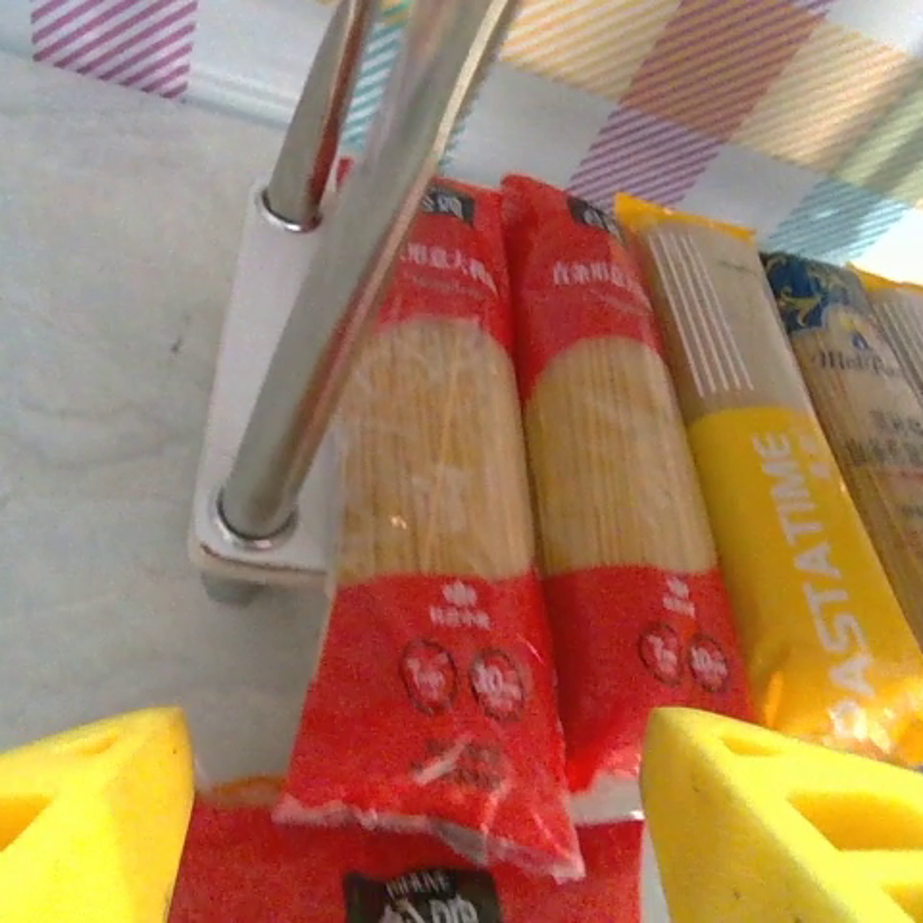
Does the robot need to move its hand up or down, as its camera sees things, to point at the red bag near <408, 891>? Down
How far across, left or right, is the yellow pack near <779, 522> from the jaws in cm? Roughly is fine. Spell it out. Right by fifteen centimetres
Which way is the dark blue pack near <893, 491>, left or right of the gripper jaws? Right
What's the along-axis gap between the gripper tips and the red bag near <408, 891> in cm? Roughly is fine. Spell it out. Seven centimetres
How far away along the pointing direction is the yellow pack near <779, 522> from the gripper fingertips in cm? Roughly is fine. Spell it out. Twenty centimetres
